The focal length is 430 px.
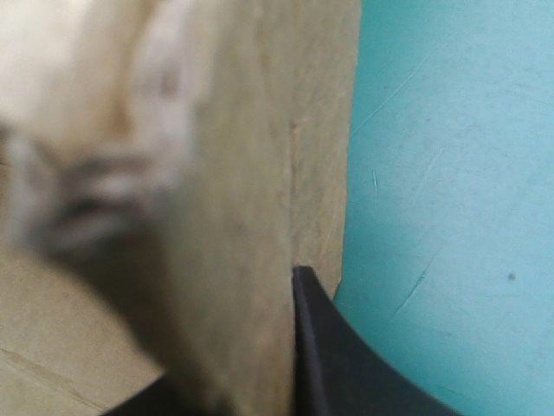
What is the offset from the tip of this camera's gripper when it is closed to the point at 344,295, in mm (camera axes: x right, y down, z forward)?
(31, 19, 81)

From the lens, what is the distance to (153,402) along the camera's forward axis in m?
0.061

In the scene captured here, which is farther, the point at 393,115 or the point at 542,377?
the point at 393,115

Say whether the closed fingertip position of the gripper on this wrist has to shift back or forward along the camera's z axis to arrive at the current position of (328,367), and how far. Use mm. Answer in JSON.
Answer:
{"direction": "back", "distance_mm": 49}

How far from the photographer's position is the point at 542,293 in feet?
0.584

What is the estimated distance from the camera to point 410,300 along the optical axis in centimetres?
19.4

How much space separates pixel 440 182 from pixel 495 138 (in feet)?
0.107

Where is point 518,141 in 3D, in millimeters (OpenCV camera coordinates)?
(112, -21, 199)

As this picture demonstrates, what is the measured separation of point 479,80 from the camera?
215 mm

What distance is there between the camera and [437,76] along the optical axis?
0.729 ft

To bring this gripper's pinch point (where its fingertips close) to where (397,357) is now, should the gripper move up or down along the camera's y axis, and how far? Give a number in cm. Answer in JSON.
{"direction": "down", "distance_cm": 4.1}

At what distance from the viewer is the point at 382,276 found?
0.200 meters

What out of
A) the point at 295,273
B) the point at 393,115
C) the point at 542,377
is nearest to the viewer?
the point at 295,273

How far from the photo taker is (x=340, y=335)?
3.33 inches

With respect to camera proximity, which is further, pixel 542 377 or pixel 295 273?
pixel 542 377

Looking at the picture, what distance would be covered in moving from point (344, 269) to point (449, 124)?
3.49 inches

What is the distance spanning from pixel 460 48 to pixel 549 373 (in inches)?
6.08

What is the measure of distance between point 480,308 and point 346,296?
5.7cm

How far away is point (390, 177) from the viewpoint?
0.212m

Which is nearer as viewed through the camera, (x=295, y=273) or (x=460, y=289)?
(x=295, y=273)

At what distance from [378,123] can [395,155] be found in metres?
0.020

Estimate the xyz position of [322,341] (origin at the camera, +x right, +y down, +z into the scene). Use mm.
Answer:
(9, 29, 82)

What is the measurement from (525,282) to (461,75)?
0.104m

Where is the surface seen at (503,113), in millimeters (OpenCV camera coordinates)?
(108, -35, 206)

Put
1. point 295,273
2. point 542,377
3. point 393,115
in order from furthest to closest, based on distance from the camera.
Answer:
point 393,115 > point 542,377 > point 295,273

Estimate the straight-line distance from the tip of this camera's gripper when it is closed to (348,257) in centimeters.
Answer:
9.1

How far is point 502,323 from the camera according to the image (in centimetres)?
18.0
